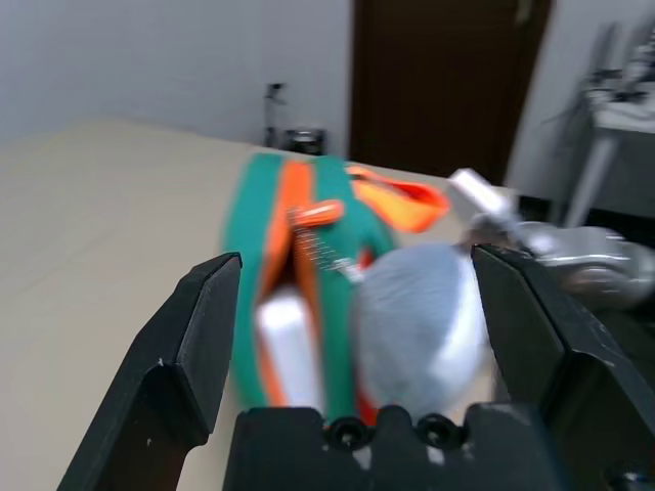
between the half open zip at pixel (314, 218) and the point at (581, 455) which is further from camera the half open zip at pixel (314, 218)
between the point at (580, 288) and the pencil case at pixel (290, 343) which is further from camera the point at (580, 288)
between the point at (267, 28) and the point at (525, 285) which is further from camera the point at (267, 28)
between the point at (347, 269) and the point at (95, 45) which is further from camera the point at (95, 45)
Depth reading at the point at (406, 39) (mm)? 2057 mm
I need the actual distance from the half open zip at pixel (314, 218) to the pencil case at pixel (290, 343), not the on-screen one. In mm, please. 70 mm
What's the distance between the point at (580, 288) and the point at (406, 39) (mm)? 2061 mm
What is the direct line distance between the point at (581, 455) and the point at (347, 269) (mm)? 149 mm
